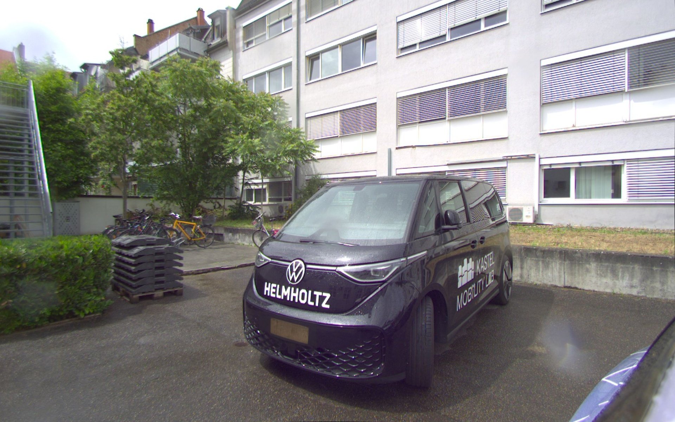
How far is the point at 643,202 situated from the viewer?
9.73 meters

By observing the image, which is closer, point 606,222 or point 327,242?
point 327,242

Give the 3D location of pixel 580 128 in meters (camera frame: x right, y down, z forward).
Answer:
(7.50, -2.30, 10.59)

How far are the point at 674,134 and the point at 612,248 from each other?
5845 millimetres

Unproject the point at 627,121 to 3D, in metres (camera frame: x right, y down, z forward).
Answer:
(8.33, -2.34, 9.89)

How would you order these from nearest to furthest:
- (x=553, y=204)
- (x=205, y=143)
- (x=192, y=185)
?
(x=553, y=204) → (x=205, y=143) → (x=192, y=185)

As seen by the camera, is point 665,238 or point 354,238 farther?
point 665,238

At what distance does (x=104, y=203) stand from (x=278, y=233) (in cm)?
1587

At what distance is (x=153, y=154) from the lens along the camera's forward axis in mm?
12434

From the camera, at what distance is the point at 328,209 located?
4.40 metres

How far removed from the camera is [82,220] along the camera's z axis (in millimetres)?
15674

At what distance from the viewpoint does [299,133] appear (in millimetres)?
15233

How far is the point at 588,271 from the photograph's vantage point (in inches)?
240

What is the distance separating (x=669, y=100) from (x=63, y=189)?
70.6ft

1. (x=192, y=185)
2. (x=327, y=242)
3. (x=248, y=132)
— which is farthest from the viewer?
(x=192, y=185)

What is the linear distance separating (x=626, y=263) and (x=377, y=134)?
34.7 feet

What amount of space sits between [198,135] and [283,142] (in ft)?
11.9

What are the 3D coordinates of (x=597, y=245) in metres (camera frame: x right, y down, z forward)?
(4.78, 0.68, 6.32)

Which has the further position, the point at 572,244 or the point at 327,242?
the point at 572,244

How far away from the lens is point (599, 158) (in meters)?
10.3

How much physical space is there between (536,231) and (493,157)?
347cm

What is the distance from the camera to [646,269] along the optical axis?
5595 millimetres

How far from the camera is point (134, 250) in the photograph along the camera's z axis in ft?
18.4
